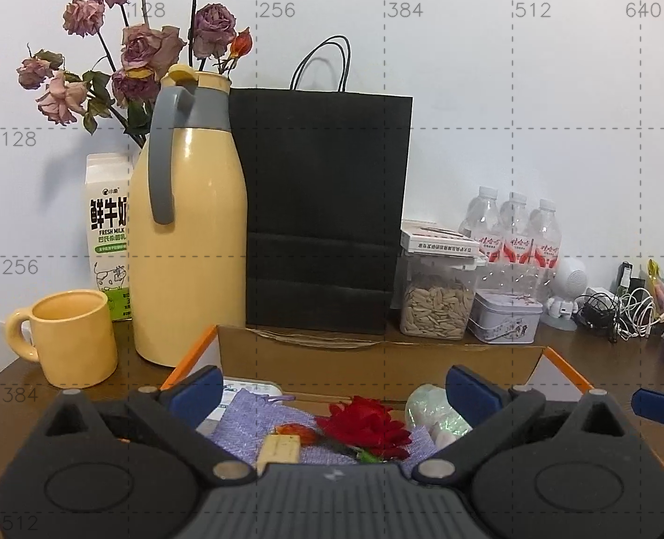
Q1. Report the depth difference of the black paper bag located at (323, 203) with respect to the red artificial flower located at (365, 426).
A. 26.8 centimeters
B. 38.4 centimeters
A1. A

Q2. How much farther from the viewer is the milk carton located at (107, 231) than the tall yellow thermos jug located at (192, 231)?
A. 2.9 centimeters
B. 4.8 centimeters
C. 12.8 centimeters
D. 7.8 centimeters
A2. D

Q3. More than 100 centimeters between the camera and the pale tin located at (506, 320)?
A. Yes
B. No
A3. B

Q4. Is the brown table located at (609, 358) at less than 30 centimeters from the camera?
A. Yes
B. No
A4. B

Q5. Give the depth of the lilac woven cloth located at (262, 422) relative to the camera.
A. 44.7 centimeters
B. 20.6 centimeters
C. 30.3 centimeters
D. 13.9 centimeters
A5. B

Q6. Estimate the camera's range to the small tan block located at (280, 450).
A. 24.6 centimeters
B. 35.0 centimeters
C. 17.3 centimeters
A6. C

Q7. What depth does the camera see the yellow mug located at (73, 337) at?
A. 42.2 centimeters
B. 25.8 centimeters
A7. B

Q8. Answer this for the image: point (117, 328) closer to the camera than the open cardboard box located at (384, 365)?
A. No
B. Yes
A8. A

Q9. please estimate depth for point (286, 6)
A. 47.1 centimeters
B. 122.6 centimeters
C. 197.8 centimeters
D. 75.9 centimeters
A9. A

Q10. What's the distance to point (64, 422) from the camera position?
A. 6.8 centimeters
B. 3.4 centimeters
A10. A

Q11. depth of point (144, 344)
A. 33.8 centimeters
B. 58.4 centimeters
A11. A

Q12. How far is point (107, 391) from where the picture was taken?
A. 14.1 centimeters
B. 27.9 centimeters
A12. B

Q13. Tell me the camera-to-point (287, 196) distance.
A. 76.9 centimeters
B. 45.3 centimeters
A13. B

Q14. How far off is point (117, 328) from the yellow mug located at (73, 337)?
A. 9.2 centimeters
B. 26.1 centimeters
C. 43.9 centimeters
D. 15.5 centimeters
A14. D

